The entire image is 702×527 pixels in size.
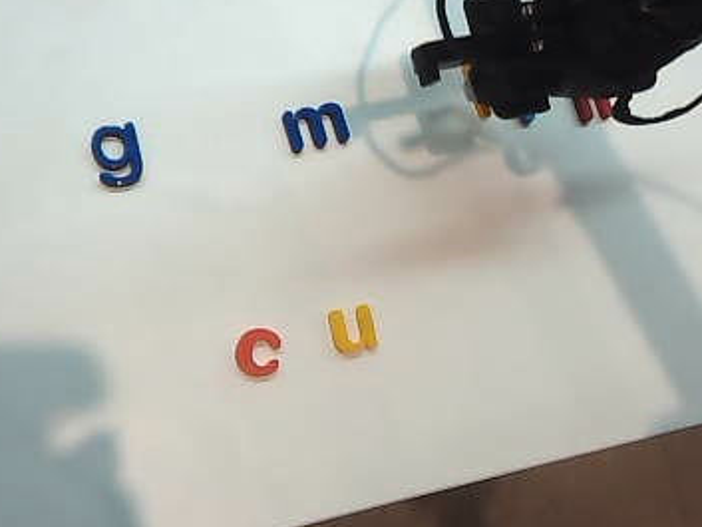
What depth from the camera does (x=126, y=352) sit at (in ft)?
1.437

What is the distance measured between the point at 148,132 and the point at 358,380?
0.167 meters

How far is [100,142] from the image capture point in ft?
1.490

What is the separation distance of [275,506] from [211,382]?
0.217ft

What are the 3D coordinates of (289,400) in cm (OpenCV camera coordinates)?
(-3.0, 6.8, 45.2)

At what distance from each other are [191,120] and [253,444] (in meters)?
0.169

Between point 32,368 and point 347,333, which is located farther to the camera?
point 347,333

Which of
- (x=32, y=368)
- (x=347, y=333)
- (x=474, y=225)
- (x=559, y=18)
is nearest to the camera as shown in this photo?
(x=559, y=18)

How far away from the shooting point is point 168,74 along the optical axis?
47.4 cm

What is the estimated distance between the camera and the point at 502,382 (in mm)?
482

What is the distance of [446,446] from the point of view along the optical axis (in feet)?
1.533

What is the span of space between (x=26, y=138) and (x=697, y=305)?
37.8 centimetres

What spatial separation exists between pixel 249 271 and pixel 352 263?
5.5cm

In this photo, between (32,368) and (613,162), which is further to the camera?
(613,162)

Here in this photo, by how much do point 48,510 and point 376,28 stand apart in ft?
0.992

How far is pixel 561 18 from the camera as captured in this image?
37.7 centimetres

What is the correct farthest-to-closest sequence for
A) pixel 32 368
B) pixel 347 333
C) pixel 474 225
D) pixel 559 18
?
pixel 474 225, pixel 347 333, pixel 32 368, pixel 559 18

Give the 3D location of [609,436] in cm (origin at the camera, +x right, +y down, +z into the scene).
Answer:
(13.9, 9.3, 49.1)

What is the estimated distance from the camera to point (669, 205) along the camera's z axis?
53.4 cm

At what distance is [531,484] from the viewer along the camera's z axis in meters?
1.231

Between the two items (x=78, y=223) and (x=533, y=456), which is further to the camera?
(x=533, y=456)

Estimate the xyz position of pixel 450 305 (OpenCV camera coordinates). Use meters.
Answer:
(0.053, 0.022, 0.485)

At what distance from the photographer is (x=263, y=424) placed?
0.447 m
